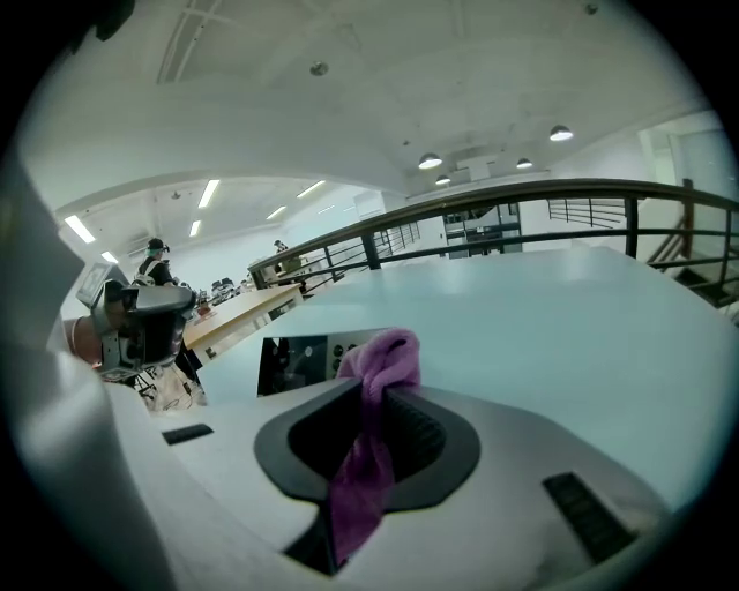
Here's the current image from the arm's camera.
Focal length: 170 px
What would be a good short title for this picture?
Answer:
Gripper holding a purple cloth
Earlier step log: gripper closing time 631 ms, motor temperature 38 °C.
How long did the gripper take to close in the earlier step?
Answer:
The gripper took 631 ms to close.
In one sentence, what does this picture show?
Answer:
A fisheye view shows a gripper pinching a purple cloth above a pale table, with a railing and a bright open room behind it.
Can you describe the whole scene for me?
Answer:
A gripper with dark jaws holds a twisted purple cloth over a pale tabletop in a bright white room. A dark railing runs behind the table, and someone in a dark cap stands off to the left near a long wooden table. Hanging lamps and strip lights are on across the ceiling.
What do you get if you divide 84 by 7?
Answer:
84 divided by 7 is 12.
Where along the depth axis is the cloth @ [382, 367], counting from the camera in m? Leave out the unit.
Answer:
0.100
